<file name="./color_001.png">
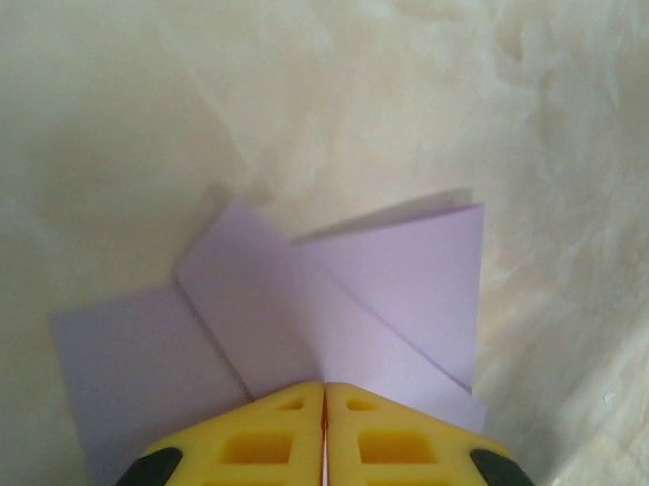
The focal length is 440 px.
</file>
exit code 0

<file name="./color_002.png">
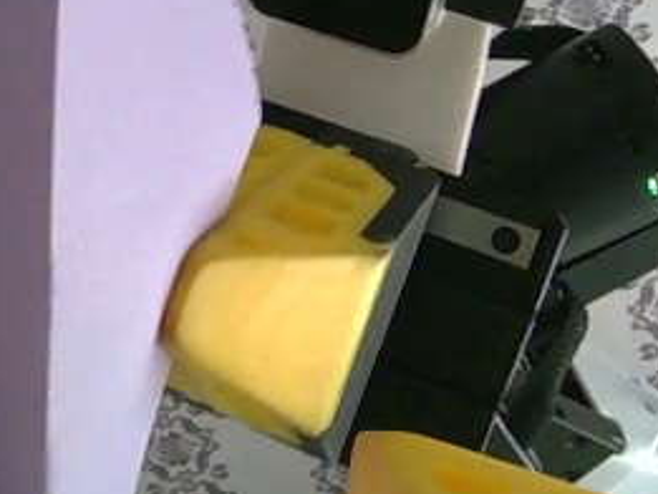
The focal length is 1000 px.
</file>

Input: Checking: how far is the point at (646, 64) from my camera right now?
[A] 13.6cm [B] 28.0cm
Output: [B] 28.0cm
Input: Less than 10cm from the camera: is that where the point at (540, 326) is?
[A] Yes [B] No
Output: [B] No
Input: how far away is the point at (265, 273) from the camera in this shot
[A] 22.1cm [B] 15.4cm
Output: [B] 15.4cm
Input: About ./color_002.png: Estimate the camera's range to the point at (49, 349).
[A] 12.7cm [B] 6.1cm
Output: [A] 12.7cm
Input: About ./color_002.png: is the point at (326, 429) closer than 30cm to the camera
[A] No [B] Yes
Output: [B] Yes
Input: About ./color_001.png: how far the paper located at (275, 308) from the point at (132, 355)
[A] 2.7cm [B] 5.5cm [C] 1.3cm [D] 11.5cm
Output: [A] 2.7cm
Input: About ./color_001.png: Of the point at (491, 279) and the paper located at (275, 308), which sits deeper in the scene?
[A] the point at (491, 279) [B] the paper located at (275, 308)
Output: [A] the point at (491, 279)
